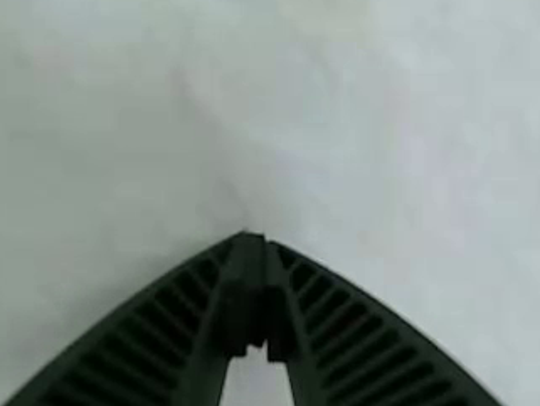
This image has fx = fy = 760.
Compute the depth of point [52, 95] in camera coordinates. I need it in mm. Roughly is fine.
127 mm
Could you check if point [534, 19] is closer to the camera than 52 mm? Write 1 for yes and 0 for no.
0
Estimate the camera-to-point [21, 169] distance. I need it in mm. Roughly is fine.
130 mm
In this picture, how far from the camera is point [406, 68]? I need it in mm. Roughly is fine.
128 mm
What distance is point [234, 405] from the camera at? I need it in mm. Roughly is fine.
143 mm
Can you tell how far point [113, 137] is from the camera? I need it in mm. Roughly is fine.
128 mm
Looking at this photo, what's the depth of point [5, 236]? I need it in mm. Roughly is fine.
133 mm
